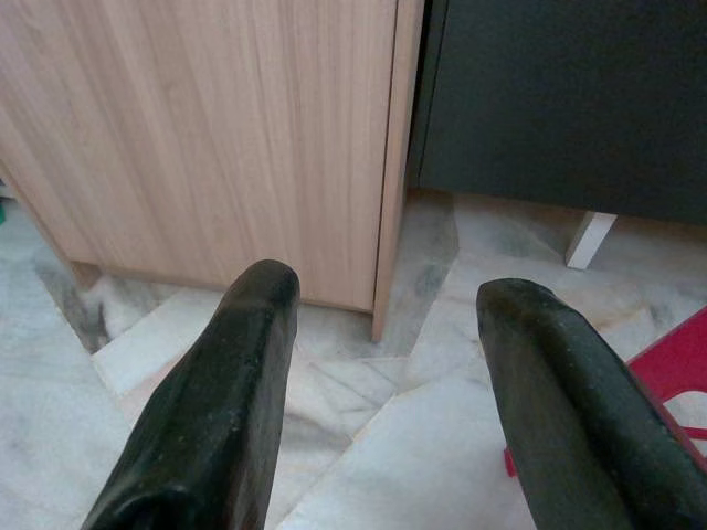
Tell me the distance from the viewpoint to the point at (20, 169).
It's roughly 64.2 cm from the lens.

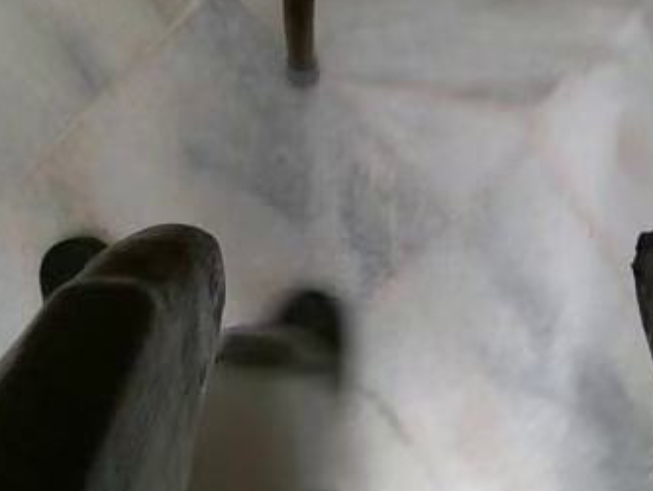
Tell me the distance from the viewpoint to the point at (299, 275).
It's roughly 64.1 cm from the lens.

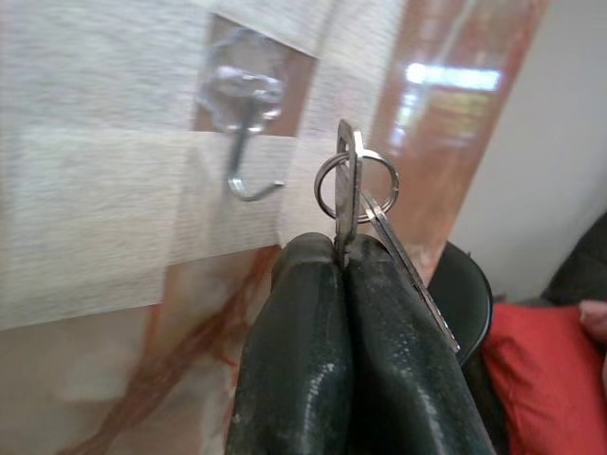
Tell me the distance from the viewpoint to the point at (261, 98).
It's roughly 9.5 cm from the lens.

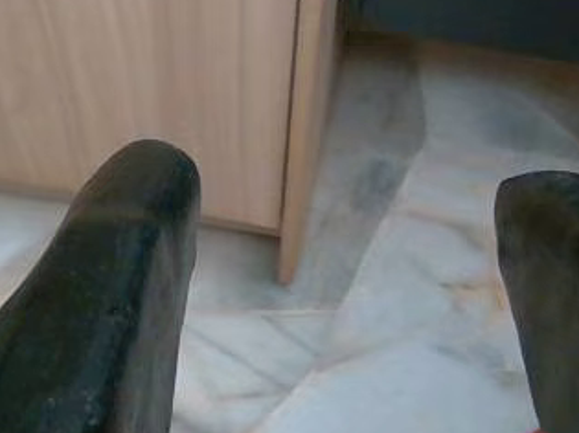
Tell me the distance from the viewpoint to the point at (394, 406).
It's roughly 72.2 cm from the lens.

